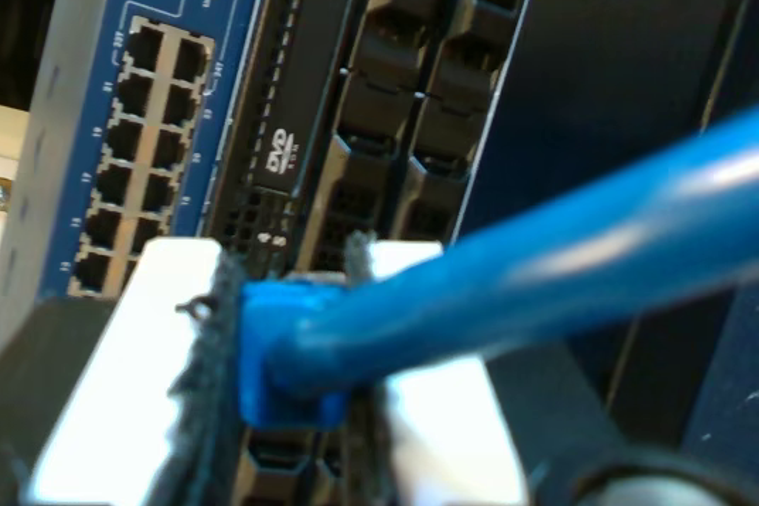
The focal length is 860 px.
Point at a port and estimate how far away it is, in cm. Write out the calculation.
Location: (112, 182)
Edges: (107, 203), (116, 166)
Size in pixels = sqrt((116 - 107)**2 + (203 - 166)**2) = 38 px
Real size ~ 1.2 cm
Distance = focal length * real size / size in pixels = 860 * 1.2 / 38 = 27.2 cm
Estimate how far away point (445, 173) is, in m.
0.283
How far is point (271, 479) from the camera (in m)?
0.272
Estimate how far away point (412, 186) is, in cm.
28.1
